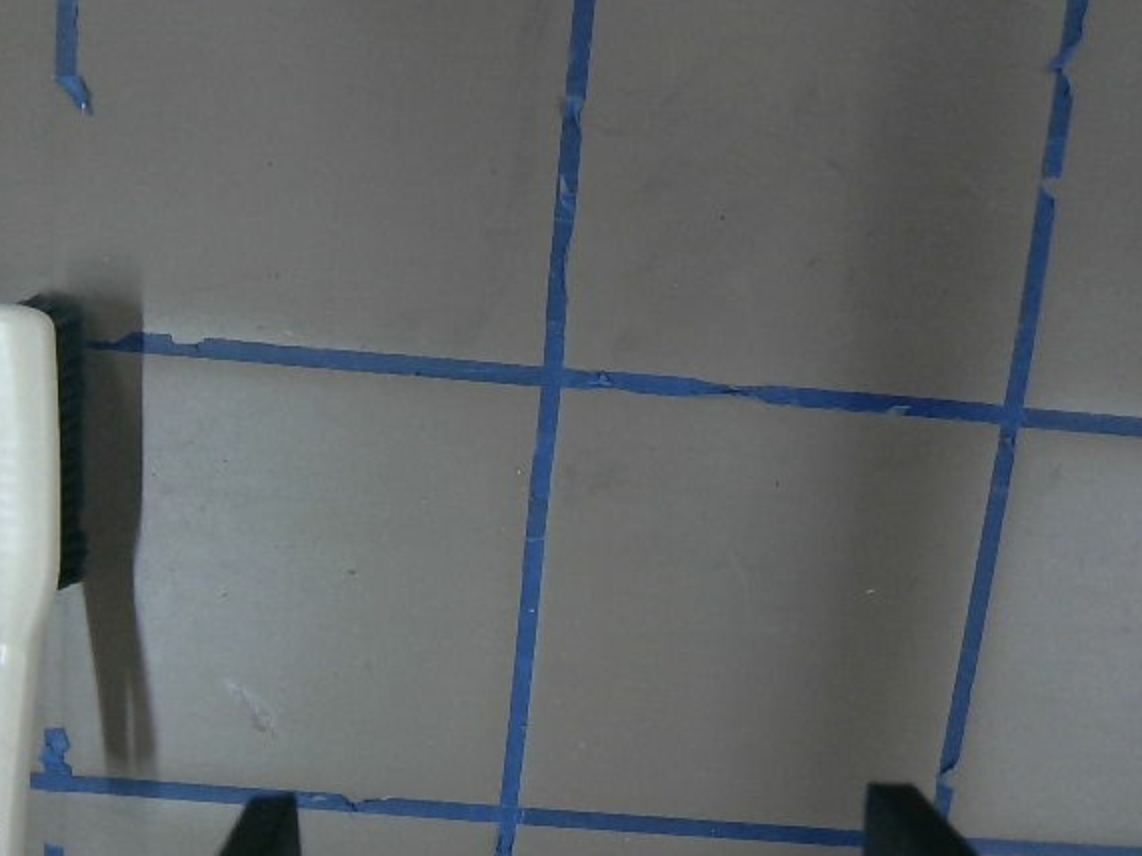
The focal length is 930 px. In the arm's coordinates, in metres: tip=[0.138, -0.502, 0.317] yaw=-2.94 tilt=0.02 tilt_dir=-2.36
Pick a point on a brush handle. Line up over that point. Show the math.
Brush handle: pixel (11, 351)
Where the gripper would land: (519, 526)
Offset right in the picture ~ -0.224 m
Offset up in the picture ~ 0.093 m
Picture right, in the arm's axes = (cos(yaw), sin(yaw)) = (cos(-2.94), sin(-2.94)) = (-0.980, -0.200)
Picture up, in the arm's axes = (-sin(yaw), cos(yaw)) = (0.200, -0.980)
Move = offset right * picture right + offset up * picture up = -0.224 * (-0.980, -0.200) + 0.093 * (0.200, -0.980) = (0.238, -0.046) m
Target = tip + move = (0.138, -0.502) + (0.238, -0.046) = (0.376, -0.548) m
Distance to move = sqrt(0.238**2 + (-0.046)**2) = 0.242 m
Already lined up (within 0.02 m)? 0.242 >= 0.02, so no
